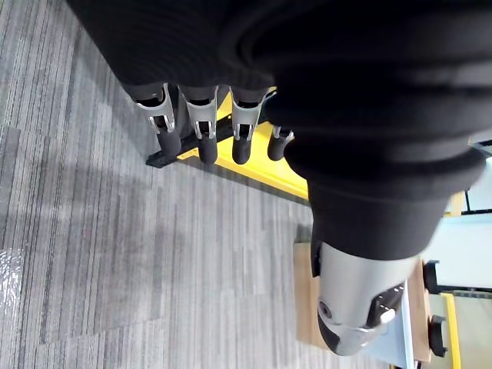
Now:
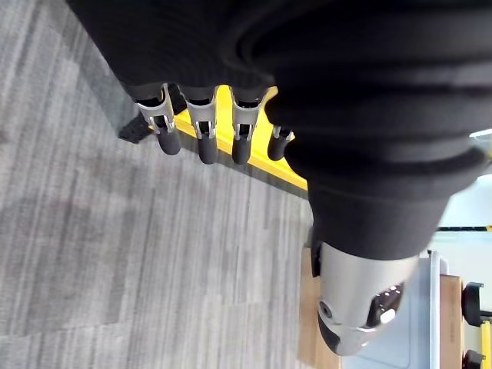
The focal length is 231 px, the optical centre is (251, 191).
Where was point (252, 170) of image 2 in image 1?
[248, 181]
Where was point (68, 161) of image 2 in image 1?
[111, 188]
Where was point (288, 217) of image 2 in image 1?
[280, 217]
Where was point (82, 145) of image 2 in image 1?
[121, 174]
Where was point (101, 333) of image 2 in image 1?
[148, 327]
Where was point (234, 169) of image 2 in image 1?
[234, 181]
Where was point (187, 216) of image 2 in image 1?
[202, 225]
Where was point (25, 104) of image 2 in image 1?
[75, 145]
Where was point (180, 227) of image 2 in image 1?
[198, 234]
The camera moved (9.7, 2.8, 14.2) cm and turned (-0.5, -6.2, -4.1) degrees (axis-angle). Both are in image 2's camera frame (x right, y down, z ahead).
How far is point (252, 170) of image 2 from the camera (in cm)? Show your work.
In image 1: (248, 181)
Lens distortion: small
With the camera's turn undone = (248, 181) rotated by (0.5, 6.2, 4.1) degrees = (274, 180)
Shift in x = 274 - 252 = 22 px
Pixels from centre = 274 - 251 = 23 px
Depth = (focal length * move right - pixels from centre * move ahead) / shift = (231 * 9.7 - 23 * 14.2) / 22 = (2240.7 - 326.6) / 22 = 1914.1 / 22 = 87.0 cm
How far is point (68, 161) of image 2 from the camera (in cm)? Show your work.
In image 1: (111, 188)
Lens distortion: small
With the camera's turn undone = (111, 188) rotated by (0.5, 6.2, 4.1) degrees = (144, 178)
Shift in x = 144 - 68 = 76 px
Pixels from centre = 144 - 251 = -107 px
Depth = (focal length * move right - pixels from centre * move ahead) / shift = (231 * 9.7 - (-107) * 14.2) / 76 = (2240.7 - (-1519.4)) / 76 = 3760.1 / 76 = 49.5 cm
